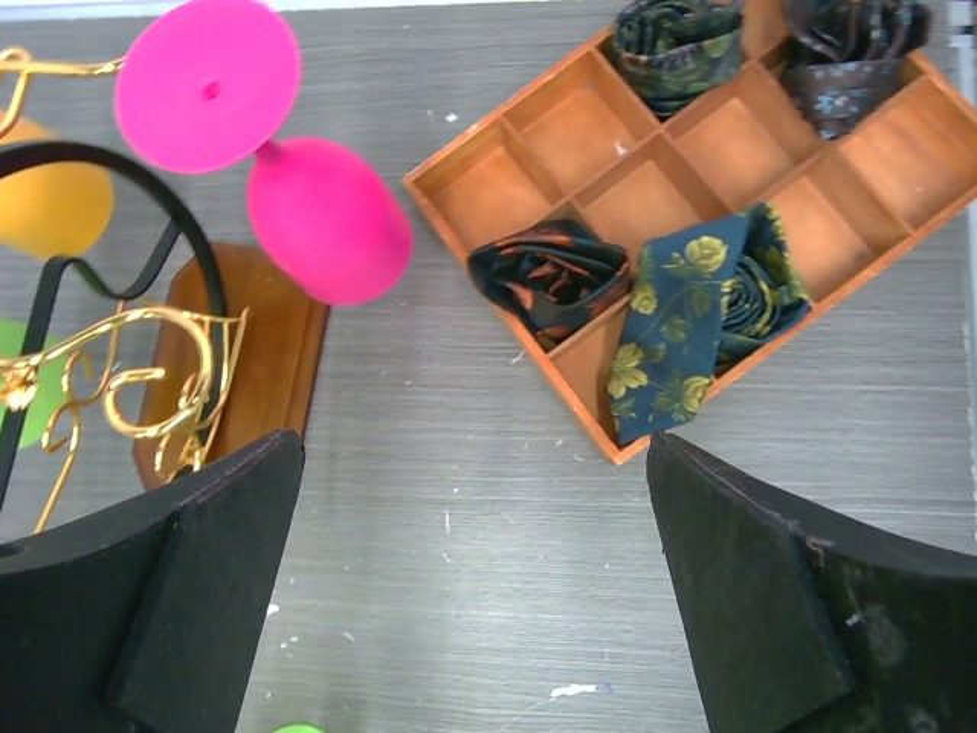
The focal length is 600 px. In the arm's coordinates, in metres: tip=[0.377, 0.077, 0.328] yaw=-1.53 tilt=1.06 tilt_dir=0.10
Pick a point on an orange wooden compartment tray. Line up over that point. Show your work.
Orange wooden compartment tray: pixel (574, 148)
Spot straight below the gripper: (518, 472)
Offset right in the picture ≈ 0.049 m
Offset up in the picture ≈ 0.255 m
Picture right, in the arm's axes = (cos(yaw), sin(yaw)) = (cos(-1.53), sin(-1.53)) = (0.041, -0.999)
Picture up, in the arm's axes = (-sin(yaw), cos(yaw)) = (0.999, 0.041)
Move = offset right * picture right + offset up * picture up = 0.049 * (0.041, -0.999) + 0.255 * (0.999, 0.041) = (0.257, -0.038) m
Target = tip + move = (0.377, 0.077) + (0.257, -0.038) = (0.634, 0.039) m
Length of the move = sqrt(0.257^2 + (-0.038)^2) = 0.260 m
Already lined up (within 0.02 m)? 0.260 >= 0.02, so no
